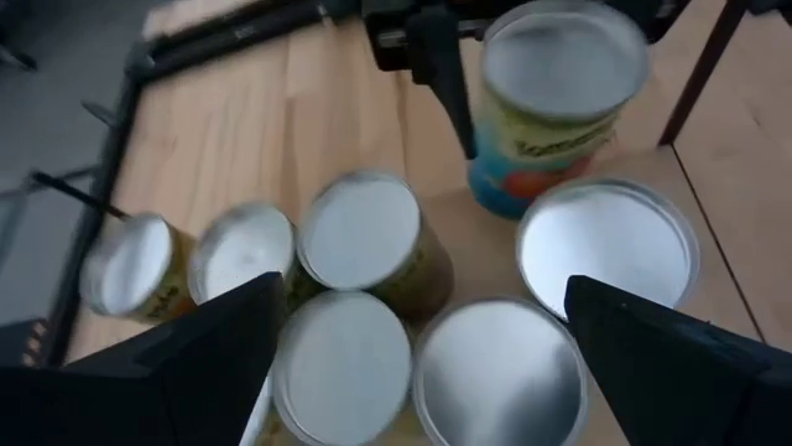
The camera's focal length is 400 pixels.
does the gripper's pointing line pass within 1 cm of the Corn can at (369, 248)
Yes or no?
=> No.
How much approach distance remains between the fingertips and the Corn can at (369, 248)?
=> ~87 mm.
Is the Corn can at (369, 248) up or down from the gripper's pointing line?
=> Down.
